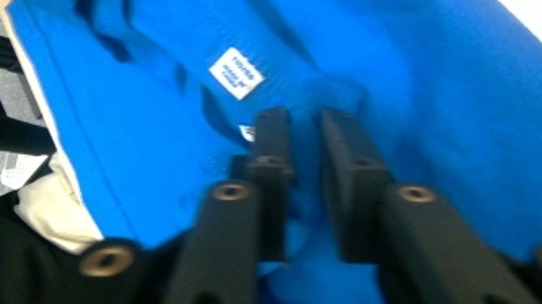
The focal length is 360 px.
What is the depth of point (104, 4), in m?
0.178
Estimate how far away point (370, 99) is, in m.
0.103
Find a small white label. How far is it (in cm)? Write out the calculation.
Pixel: (236, 73)
Edges: (224, 87), (249, 62)
Apparent size = sqrt((249 - 224)^2 + (87 - 62)^2) = 35 px
Physical size: about 1.3 cm
Distance = focal length * physical size / apparent size = 360 * 1.3 / 35 = 13.4 cm
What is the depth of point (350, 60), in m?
0.109
